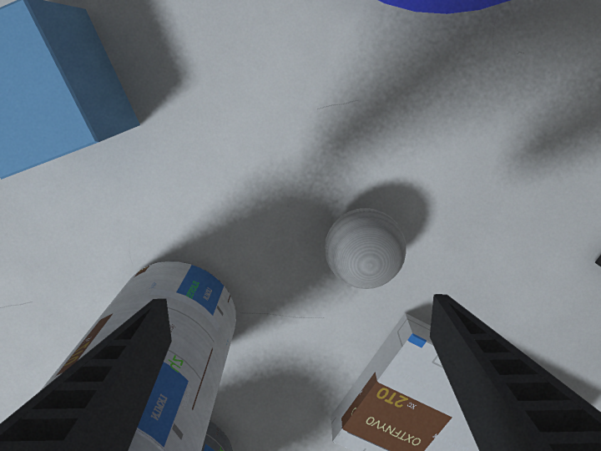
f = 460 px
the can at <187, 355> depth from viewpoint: 7.4 in
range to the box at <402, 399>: 10.1 in
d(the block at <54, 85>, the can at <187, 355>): 4.6 in
